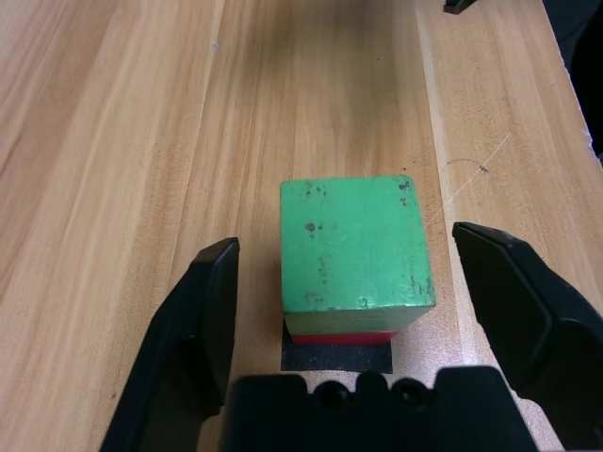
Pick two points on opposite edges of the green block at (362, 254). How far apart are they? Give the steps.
Real size ≈ 4.1 cm
Edge pixels: (282, 258), (427, 252)
Size in pixels = √((427 - 282)² + (258 - 252)²) = 145 px
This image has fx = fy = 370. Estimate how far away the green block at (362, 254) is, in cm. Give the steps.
Distance = focal length · real size / size in pixels = 370 · 4.1 / 145 = 10.5 cm
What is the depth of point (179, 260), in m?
0.186
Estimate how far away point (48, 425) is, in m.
0.156
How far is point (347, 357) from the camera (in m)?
0.166
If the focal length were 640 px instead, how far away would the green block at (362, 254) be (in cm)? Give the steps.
Distance = focal length · real size / size in pixels = 640 · 4.1 / 145 = 18.1 cm
